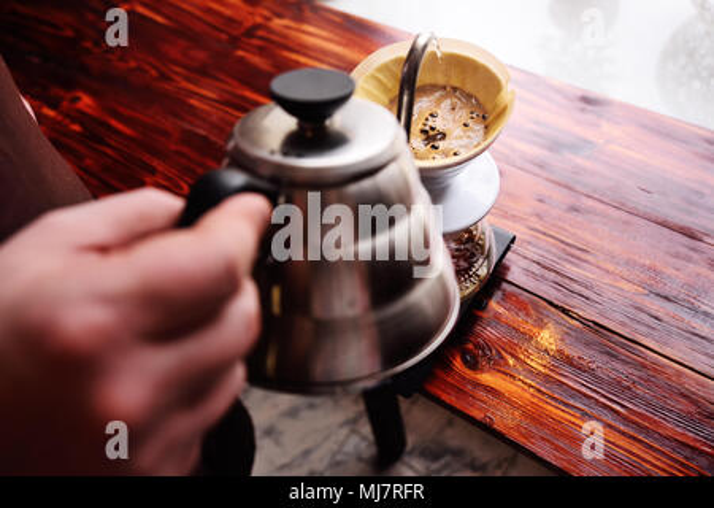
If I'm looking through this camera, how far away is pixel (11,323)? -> ~321 mm
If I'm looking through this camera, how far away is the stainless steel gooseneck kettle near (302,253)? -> ~399 mm
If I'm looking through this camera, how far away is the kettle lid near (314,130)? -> ~400 mm
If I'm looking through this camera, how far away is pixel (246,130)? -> ~408 mm
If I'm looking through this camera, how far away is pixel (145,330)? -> ~326 mm
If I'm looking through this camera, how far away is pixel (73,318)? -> ~316 mm
